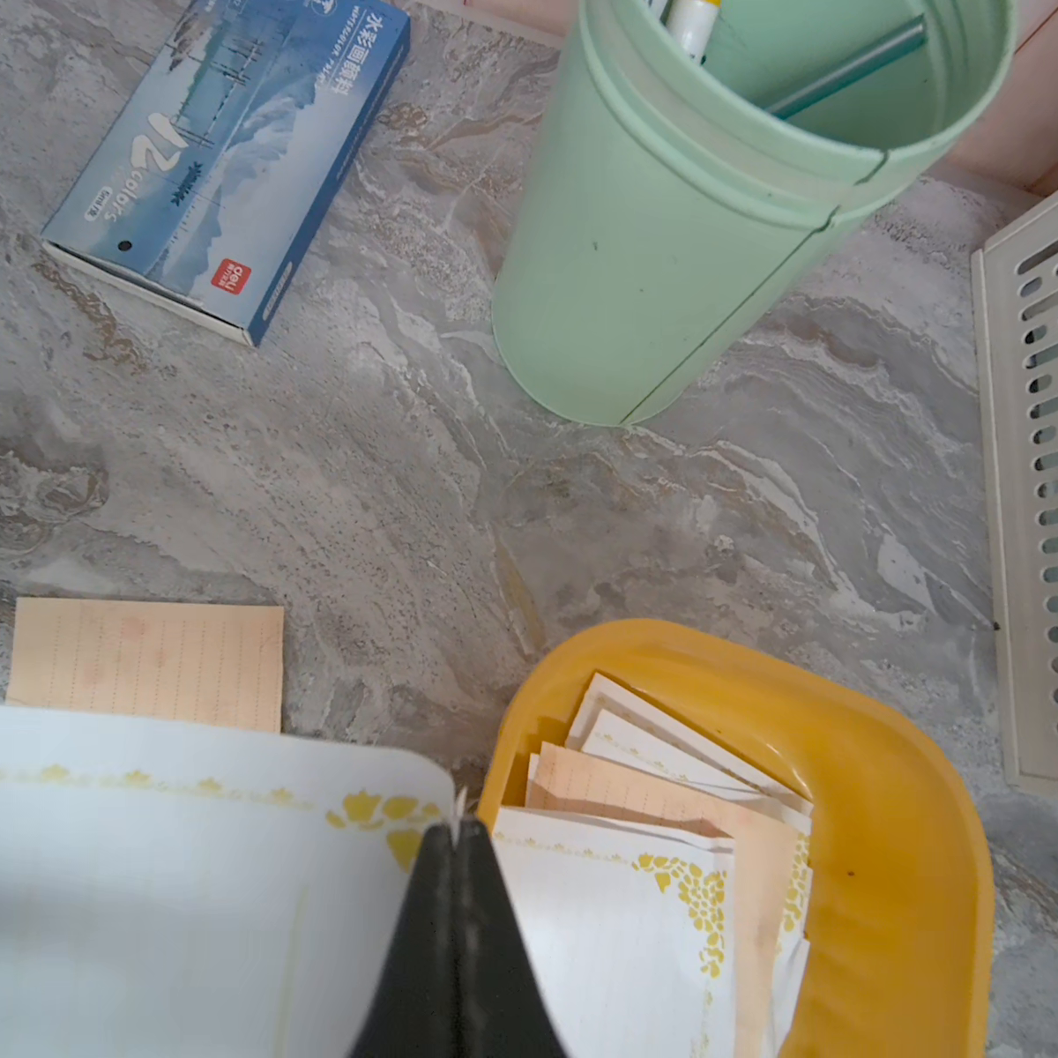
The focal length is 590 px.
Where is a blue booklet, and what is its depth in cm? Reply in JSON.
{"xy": [234, 155], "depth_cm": 28.0}
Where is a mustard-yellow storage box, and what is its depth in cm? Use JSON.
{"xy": [911, 825], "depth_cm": 21.3}
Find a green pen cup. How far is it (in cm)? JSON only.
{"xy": [681, 229], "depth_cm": 16.9}
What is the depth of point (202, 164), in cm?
27.8
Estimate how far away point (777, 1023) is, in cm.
22.6
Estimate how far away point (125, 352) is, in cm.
27.1
